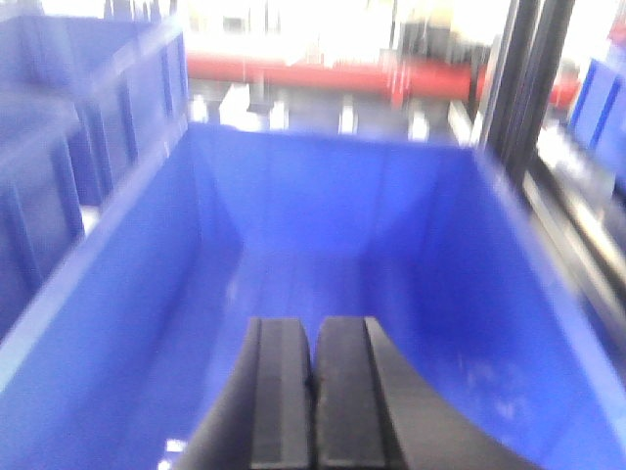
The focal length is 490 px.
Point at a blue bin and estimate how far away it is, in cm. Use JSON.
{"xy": [225, 230], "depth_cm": 62.1}
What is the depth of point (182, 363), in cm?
47.9
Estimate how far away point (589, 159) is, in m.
0.929
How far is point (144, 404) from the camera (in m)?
0.440
